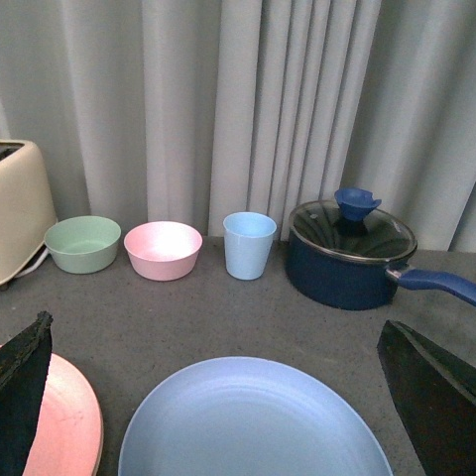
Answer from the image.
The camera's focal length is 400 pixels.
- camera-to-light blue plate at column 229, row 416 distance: 389 mm
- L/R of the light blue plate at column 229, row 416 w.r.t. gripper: right
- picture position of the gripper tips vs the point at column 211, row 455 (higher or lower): higher
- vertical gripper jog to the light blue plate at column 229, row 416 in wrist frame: down by 273 mm
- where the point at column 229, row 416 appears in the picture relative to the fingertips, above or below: below
